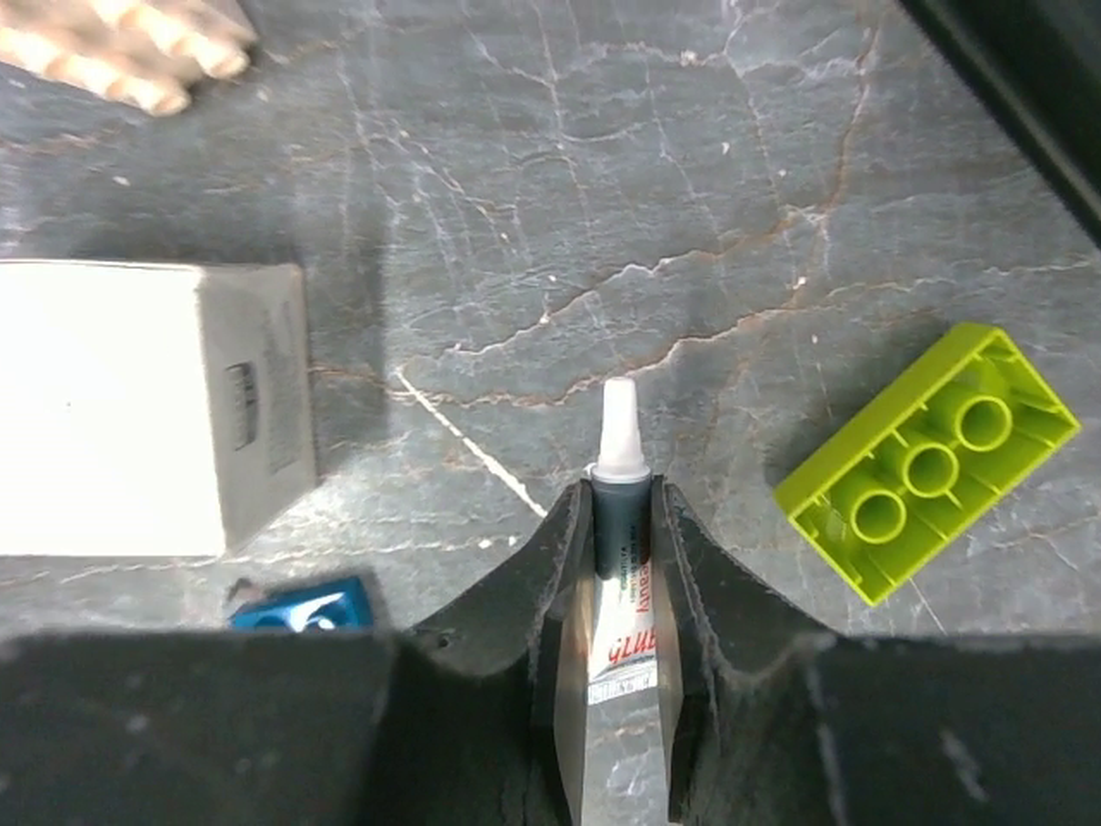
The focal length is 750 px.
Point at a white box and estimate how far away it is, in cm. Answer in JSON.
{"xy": [110, 394], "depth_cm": 13.5}
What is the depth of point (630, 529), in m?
0.139
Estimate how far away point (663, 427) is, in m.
0.189
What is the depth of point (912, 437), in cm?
17.2
